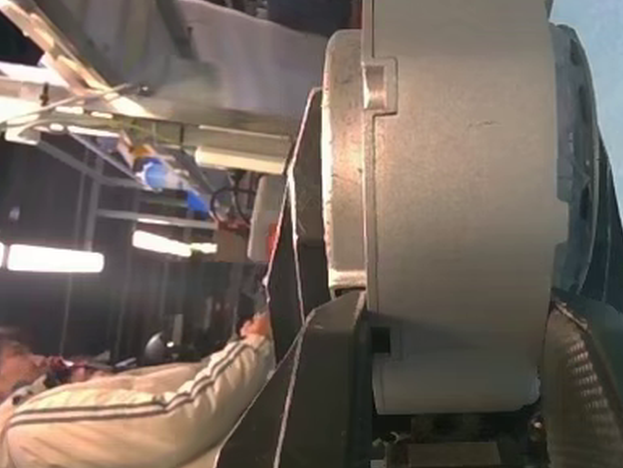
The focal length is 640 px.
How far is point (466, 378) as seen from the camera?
92 millimetres

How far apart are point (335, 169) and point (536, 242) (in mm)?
31

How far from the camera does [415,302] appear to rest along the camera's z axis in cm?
8.7

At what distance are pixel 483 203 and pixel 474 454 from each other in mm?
46

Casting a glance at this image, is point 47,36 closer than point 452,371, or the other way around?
point 452,371

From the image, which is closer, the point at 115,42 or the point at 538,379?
the point at 538,379

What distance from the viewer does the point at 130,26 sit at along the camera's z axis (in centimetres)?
94.8

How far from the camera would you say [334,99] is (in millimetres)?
100

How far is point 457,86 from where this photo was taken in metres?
0.085

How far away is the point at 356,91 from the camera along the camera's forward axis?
9.8 centimetres

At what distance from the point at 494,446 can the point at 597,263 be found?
1.42 inches

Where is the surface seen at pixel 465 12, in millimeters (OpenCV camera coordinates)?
(22, -32, 89)

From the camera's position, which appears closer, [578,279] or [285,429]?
[285,429]

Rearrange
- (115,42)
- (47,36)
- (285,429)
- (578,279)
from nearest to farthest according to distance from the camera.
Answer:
(285,429) < (578,279) < (47,36) < (115,42)

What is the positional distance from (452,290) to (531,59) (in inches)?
1.32

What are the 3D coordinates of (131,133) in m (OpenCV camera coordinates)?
(-0.269, -0.152, 1.001)

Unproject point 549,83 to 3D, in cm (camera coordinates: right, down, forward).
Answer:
(3.2, -2.0, 8.3)

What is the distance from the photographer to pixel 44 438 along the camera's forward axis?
1454 mm

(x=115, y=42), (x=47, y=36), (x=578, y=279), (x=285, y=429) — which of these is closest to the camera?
(x=285, y=429)

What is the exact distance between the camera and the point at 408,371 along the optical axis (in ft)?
0.299

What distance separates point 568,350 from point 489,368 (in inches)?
0.61

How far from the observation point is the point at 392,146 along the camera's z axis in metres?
0.086
